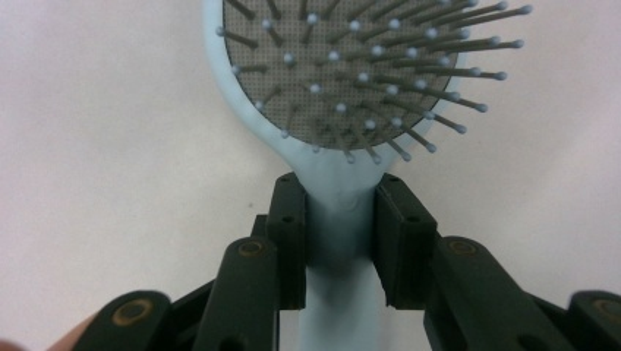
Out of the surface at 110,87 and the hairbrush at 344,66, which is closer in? Of the surface at 110,87 and the hairbrush at 344,66, the shallower in depth is the hairbrush at 344,66.
